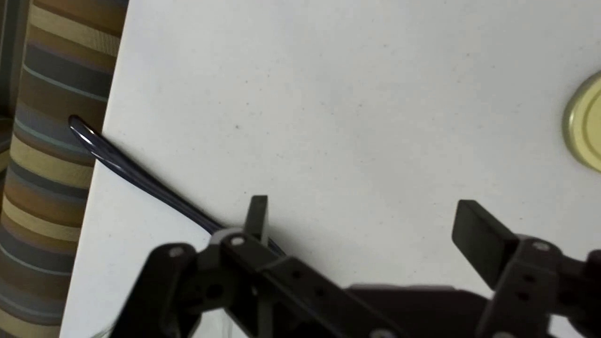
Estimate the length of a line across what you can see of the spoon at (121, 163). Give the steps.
Real size: about 14.7 cm
Endpoints: (68, 123), (213, 233)
Size in pixels = sqrt((213 - 68)^2 + (233 - 123)^2) = 182 px
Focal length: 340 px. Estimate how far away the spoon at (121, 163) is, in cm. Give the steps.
Depth = focal length * real size / size in pixels = 340 * 14.7 / 182 = 27.5 cm
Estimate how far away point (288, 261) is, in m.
0.097
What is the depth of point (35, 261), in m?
0.379
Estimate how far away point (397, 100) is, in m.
0.226
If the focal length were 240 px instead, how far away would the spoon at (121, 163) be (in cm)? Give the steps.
Depth = focal length * real size / size in pixels = 240 * 14.7 / 182 = 19.4 cm
